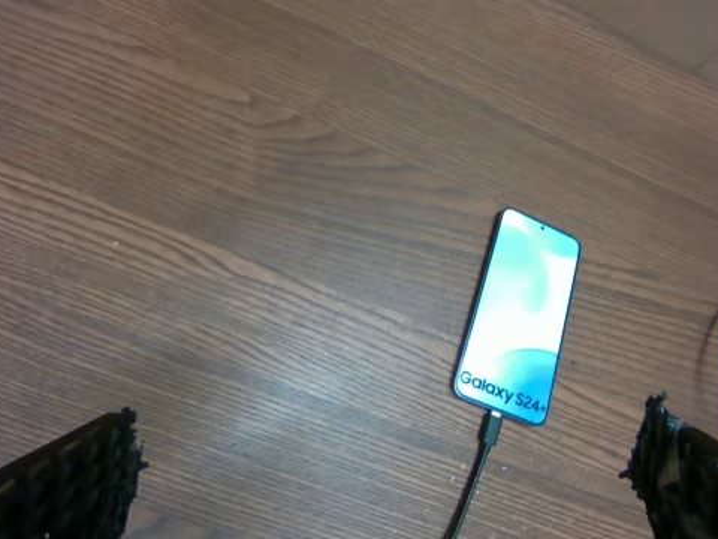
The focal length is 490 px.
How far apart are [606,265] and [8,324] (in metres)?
0.435

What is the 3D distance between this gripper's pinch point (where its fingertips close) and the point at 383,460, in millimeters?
242

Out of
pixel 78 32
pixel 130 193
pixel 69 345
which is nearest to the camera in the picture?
pixel 69 345

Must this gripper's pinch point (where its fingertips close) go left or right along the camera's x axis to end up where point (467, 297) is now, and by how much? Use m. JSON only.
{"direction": "right", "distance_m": 0.080}

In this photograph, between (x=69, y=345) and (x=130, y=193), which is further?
(x=130, y=193)

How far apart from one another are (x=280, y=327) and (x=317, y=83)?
198 millimetres

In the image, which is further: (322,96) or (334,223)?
(322,96)

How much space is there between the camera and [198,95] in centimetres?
36.1

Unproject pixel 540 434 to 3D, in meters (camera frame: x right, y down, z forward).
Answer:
(0.133, 0.121, 0.350)

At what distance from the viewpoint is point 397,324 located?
0.347m

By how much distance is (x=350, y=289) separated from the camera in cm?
34.5

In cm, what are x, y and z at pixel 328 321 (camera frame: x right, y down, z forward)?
(-2.1, 3.5, 33.5)

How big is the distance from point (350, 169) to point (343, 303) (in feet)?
0.343

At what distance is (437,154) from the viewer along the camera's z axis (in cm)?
39.7

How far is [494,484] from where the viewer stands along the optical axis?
1.088 ft

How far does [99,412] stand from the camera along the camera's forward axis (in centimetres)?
28.7

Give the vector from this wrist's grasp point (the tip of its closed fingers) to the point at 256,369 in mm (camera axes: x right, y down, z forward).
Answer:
(-68, 30, 220)

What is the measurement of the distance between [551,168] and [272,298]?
0.269m

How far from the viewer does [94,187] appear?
323mm

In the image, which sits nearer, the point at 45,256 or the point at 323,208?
the point at 45,256

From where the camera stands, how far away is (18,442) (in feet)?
0.898

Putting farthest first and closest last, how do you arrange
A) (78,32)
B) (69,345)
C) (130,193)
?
(78,32) > (130,193) > (69,345)

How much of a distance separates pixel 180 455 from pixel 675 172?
1.615 ft

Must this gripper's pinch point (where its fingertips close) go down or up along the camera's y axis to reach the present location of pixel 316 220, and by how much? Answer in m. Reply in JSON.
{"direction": "up", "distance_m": 0.069}

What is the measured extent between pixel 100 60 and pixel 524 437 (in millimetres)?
406

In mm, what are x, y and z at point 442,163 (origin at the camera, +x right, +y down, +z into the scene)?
(68, -86, 396)

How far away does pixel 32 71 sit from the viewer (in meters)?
0.335
